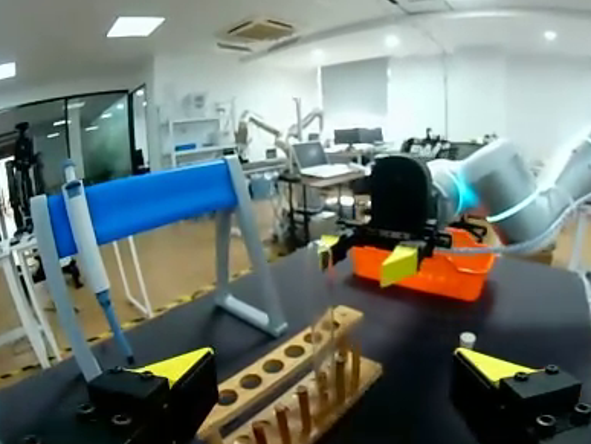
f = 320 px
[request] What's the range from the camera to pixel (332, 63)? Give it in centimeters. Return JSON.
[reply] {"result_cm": 588}
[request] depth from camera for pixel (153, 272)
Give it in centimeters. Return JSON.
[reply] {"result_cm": 275}
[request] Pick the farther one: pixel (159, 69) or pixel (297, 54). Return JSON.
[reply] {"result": "pixel (297, 54)"}
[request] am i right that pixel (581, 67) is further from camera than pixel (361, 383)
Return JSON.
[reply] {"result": true}
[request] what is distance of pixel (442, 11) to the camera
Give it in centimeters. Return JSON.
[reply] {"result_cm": 297}
